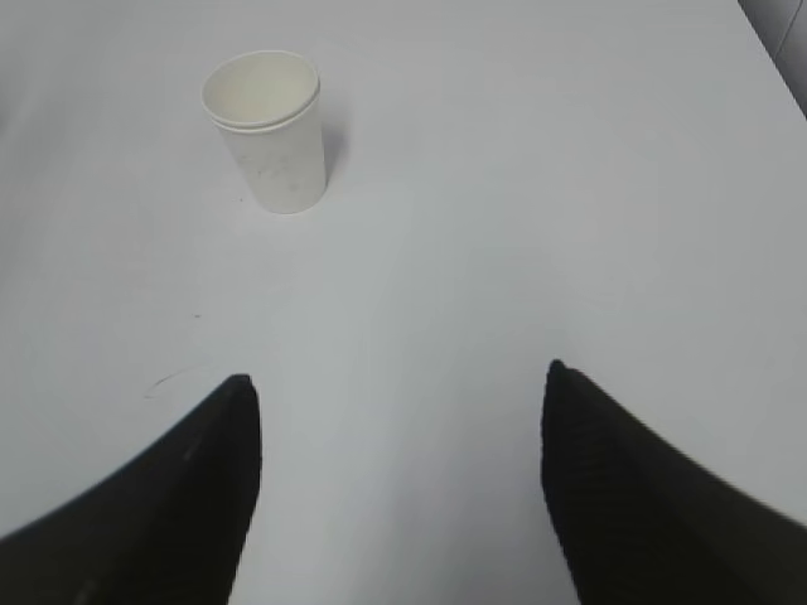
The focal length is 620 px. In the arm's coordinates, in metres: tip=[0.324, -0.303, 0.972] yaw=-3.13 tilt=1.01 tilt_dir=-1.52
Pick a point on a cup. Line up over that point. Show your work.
Cup: at (267, 130)
Going straight down, the gripper lands at: (419, 572)
Error right in the picture ≈ -0.081 m
Error up in the picture ≈ 0.227 m
Picture right, in the arm's axes = (cos(yaw), sin(yaw)) = (cos(-3.13), sin(-3.13)) = (-1.000, -0.012)
Picture up, in the arm's axes = (-sin(yaw), cos(yaw)) = (0.012, -1.000)
Move = error right × picture right + error up × picture up = -0.081 × (-1.000, -0.012) + 0.227 × (0.012, -1.000) = (0.084, -0.226) m
Target = tip + move = (0.324, -0.303) + (0.084, -0.226) = (0.408, -0.529) m
Distance to move = √(0.084² + (-0.226)²) = 0.241 m
Lined up already (within 0.02 m)? 0.241 ≥ 0.02, so no
